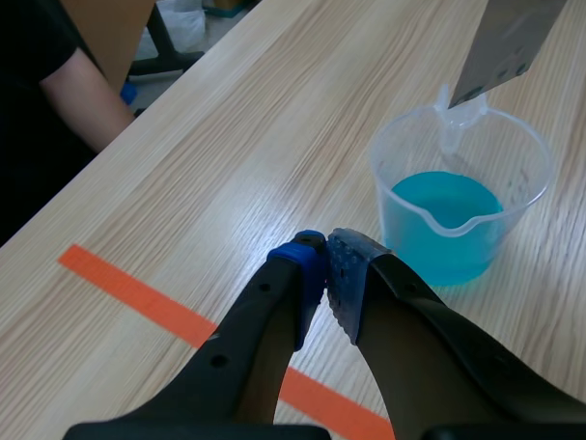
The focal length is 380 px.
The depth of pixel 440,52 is 40.6 cm.
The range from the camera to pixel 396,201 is 20.3 cm.
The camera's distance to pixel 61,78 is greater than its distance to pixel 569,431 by 48.7 cm.
